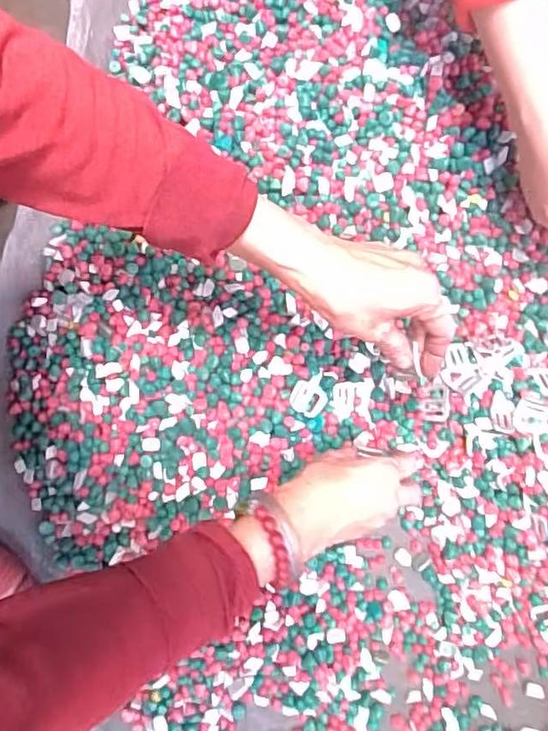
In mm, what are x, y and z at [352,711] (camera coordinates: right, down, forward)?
(65, 287, 494)

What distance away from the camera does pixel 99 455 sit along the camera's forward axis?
494 mm

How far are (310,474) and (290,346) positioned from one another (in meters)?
0.118

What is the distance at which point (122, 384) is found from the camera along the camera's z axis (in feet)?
1.647

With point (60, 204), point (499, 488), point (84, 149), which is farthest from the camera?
point (499, 488)

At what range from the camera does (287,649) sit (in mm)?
488

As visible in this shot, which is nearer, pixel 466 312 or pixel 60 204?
pixel 60 204

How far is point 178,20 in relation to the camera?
0.510m

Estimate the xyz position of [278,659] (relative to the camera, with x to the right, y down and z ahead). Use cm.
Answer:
(0.4, 24.2, 48.9)

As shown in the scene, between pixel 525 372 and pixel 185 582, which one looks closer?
pixel 185 582

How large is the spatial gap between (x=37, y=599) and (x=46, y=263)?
30.2 cm

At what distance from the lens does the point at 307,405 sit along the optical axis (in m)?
0.487

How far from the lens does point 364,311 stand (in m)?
0.345

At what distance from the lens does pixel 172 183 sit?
0.976ft

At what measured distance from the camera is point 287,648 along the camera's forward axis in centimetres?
48.9

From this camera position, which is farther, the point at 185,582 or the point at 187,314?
the point at 187,314

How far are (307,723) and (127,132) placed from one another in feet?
1.550

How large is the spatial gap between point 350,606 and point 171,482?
0.607ft

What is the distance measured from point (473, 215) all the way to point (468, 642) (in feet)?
1.197

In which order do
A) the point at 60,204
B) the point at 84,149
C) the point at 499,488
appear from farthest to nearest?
the point at 499,488
the point at 60,204
the point at 84,149

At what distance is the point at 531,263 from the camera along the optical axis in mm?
509

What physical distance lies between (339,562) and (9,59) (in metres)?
0.426

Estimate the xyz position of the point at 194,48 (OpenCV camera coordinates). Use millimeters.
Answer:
(-72, -285, 509)
